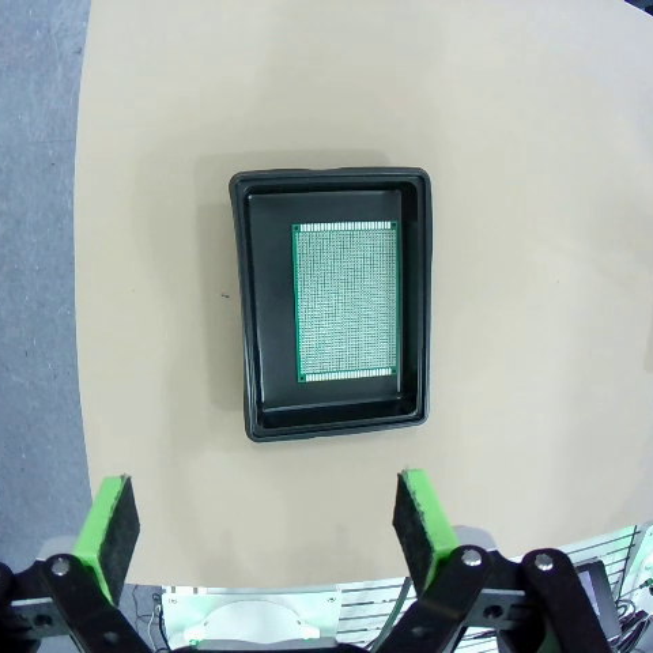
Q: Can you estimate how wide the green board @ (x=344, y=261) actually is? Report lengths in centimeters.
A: 7.9 cm
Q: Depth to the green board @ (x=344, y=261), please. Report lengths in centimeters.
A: 35.2 cm
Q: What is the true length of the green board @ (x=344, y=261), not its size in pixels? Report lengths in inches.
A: 4.7 in
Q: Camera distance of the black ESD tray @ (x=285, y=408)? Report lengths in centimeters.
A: 37.5 cm
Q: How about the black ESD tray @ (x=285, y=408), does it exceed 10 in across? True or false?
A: false
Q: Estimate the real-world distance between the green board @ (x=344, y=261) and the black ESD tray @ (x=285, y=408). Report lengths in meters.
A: 0.120 m
